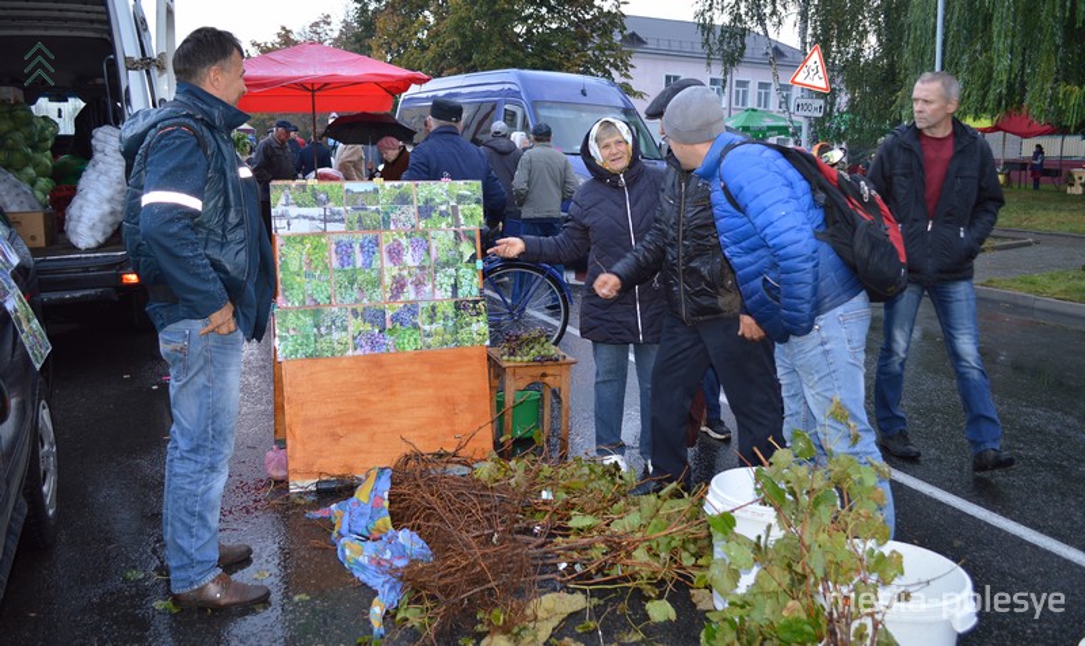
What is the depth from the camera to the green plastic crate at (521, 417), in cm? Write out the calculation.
Edges: (518, 391), (518, 439)
True size across the line of sight: about 29.0 cm
Apparent size = 439 - 391 = 48 px
Focal length: about 940 px
Depth = focal length * true size / apparent size = 940 * 29.0 / 48 = 567.9 cm
